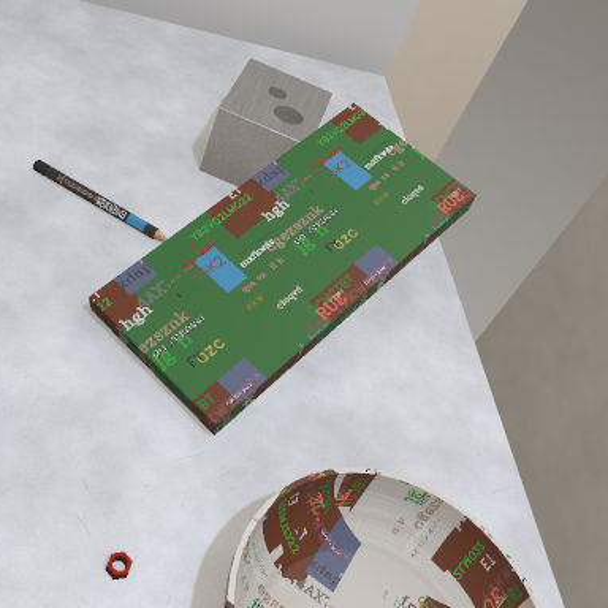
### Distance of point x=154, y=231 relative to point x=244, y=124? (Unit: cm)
9.7

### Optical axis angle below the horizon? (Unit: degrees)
42

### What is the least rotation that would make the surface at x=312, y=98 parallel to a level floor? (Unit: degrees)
0

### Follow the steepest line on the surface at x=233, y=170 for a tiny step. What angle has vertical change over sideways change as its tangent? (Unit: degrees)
90

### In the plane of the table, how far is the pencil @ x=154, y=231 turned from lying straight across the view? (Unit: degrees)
23

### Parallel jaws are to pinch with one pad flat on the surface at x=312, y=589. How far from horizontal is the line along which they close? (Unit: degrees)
90

